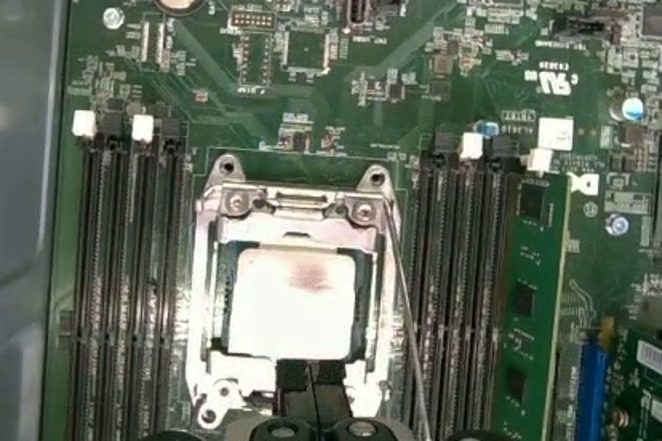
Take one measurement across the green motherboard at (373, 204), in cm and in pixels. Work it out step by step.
Real size: about 22.4 cm
Opposite edges: (59, 189), (654, 218)
Apparent size = sqrt((654 - 59)^2 + (218 - 189)^2) = 596 px
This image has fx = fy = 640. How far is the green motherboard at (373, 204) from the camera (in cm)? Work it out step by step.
Distance from the camera = focal length * real size / apparent size = 640 * 22.4 / 596 = 24.1 cm
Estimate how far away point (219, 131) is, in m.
0.236
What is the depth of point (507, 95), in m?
0.238
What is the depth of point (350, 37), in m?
0.236
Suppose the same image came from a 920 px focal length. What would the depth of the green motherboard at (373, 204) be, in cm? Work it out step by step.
Distance from the camera = focal length * real size / apparent size = 920 * 22.4 / 596 = 34.6 cm
